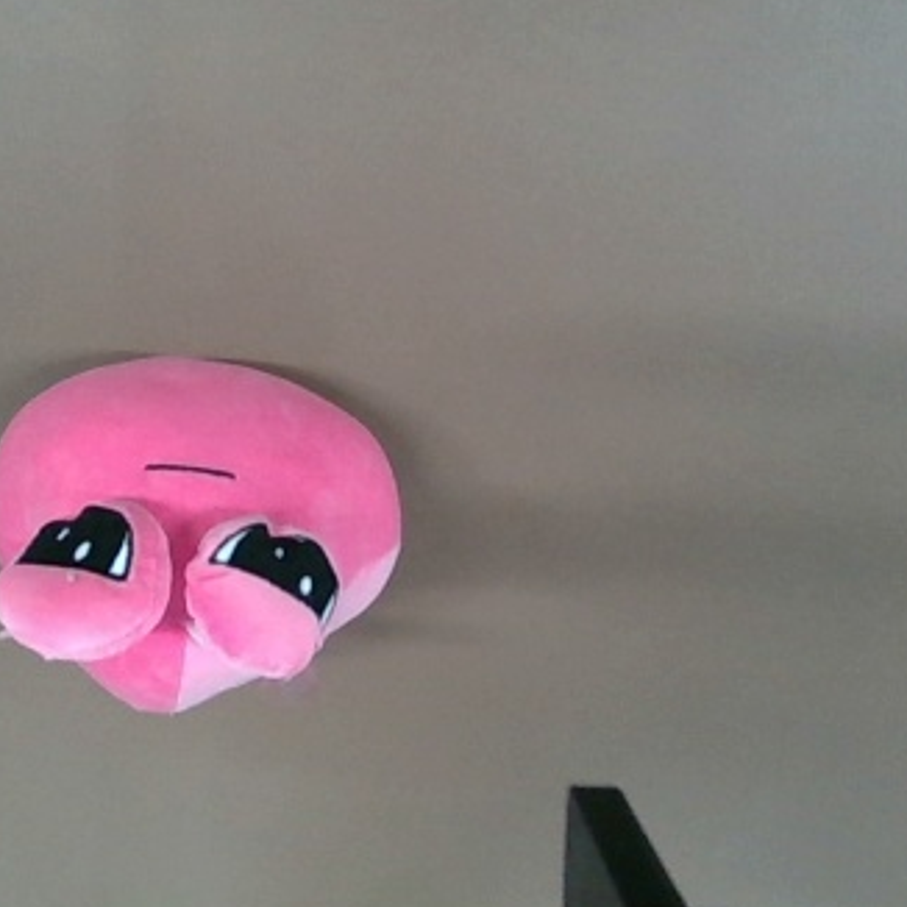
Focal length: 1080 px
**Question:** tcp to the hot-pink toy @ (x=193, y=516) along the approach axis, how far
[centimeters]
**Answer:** About 23.8 centimeters.

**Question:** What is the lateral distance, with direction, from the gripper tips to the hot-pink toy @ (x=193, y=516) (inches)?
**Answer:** Left 1.5 inches.

